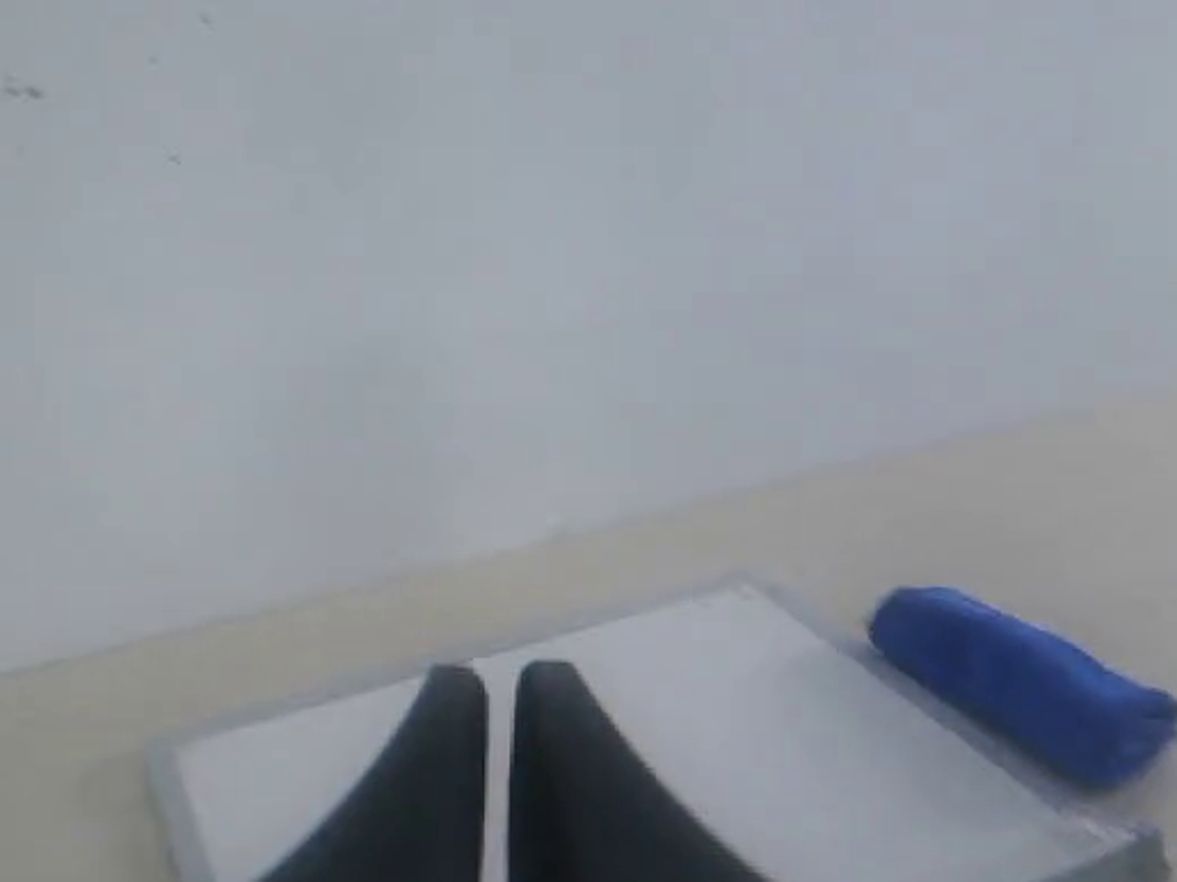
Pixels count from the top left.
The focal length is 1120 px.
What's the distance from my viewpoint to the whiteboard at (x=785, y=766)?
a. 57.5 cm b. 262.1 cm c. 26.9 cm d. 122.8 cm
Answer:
a
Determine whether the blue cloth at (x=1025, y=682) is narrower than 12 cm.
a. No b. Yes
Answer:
b
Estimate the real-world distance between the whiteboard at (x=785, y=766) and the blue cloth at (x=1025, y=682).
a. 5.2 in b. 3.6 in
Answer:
a
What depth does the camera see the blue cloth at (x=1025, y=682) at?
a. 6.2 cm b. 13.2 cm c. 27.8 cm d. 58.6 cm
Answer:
d
